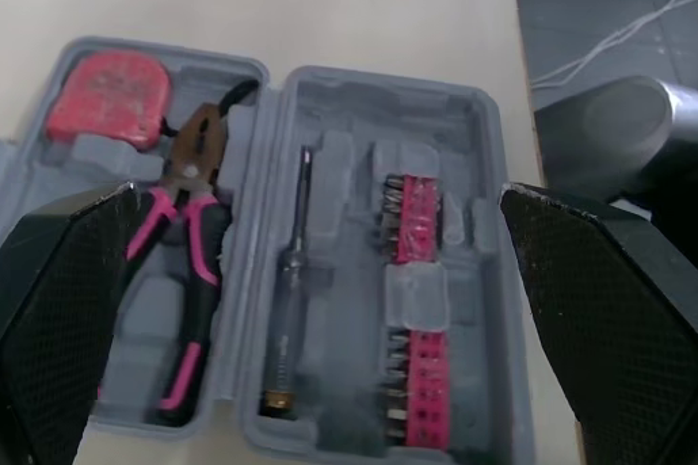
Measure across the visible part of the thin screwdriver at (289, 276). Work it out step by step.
True size ≈ 12.9 cm
Edges: (277, 418), (301, 150)
Size in pixels = √((301 - 277)² + (418 - 150)²) = 269 px
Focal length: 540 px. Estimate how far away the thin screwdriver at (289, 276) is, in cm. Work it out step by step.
Distance from the camera = focal length × true size / size in pixels = 540 × 12.9 / 269 = 25.9 cm
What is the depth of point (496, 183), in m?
0.275
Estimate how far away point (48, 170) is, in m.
0.271
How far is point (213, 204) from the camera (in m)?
0.261
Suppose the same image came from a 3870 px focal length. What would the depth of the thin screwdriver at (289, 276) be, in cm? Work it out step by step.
Distance from the camera = focal length × true size / size in pixels = 3870 × 12.9 / 269 = 185.6 cm
